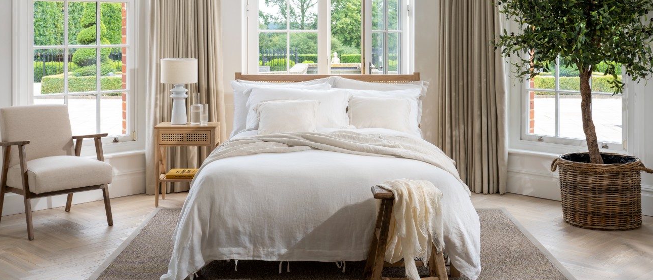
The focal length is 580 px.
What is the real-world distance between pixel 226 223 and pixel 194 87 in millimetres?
2677

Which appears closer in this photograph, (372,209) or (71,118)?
(372,209)

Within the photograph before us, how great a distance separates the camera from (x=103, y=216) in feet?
15.0

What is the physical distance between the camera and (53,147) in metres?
4.54

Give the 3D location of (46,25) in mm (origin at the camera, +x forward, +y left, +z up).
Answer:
(4879, 2343, 963)

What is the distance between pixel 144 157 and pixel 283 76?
4.96 feet

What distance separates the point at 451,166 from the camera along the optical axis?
3.56 metres

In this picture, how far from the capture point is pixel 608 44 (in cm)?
393

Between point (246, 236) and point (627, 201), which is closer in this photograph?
point (246, 236)

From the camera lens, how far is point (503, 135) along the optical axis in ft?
17.6

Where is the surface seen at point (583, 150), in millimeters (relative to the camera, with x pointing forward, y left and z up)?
(5040, -2227, -87)

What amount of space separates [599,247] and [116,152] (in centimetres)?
403

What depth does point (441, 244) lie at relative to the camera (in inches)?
114

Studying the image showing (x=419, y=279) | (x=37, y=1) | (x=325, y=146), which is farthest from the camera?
(x=37, y=1)

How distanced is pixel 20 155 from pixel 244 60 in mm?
2286

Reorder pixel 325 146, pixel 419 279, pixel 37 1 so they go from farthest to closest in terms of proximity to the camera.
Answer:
pixel 37 1 → pixel 325 146 → pixel 419 279

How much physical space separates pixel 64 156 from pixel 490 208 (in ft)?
11.0

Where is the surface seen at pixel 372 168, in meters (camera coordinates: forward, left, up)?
(3.17, -0.25, -0.16)

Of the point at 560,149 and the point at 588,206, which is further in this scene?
the point at 560,149

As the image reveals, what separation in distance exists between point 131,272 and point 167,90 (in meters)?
2.47

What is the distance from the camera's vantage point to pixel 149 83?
5.30 m

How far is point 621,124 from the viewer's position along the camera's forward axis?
4.81 meters

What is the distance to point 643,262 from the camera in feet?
11.3
